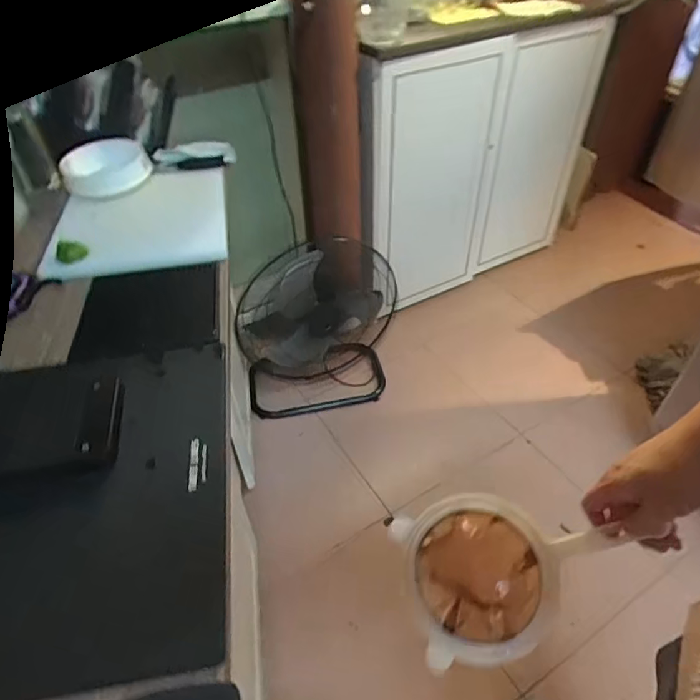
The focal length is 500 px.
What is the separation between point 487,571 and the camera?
1.580 ft

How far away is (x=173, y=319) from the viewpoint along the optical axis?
35.83 inches

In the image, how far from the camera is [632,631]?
3.585 feet

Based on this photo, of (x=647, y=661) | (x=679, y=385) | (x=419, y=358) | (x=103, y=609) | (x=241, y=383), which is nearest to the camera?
(x=103, y=609)

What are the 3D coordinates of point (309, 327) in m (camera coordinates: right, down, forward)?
(-0.126, -0.068, 1.538)

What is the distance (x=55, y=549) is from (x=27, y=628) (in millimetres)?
89

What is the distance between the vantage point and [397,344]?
1793mm

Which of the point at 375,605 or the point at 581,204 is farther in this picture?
the point at 581,204

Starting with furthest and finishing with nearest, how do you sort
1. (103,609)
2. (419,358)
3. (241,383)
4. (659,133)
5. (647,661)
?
1. (659,133)
2. (419,358)
3. (241,383)
4. (647,661)
5. (103,609)

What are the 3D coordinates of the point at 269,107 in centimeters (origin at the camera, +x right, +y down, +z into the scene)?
(-26.3, -78.8, 162.7)

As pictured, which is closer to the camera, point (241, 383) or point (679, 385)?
point (679, 385)

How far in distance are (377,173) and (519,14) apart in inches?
32.93

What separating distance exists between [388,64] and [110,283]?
1076mm

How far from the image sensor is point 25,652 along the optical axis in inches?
23.49

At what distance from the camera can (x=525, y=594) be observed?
474 millimetres

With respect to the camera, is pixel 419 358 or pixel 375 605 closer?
pixel 375 605

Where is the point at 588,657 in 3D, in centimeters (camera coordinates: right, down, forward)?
(52.1, 67.4, 109.6)

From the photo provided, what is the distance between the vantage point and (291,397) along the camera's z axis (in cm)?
166.4

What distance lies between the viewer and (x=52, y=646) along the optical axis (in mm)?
614

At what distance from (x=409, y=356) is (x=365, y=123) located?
0.919 meters

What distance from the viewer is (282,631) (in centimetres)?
113.2

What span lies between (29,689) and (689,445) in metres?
0.751

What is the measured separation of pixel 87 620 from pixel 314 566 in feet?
2.297
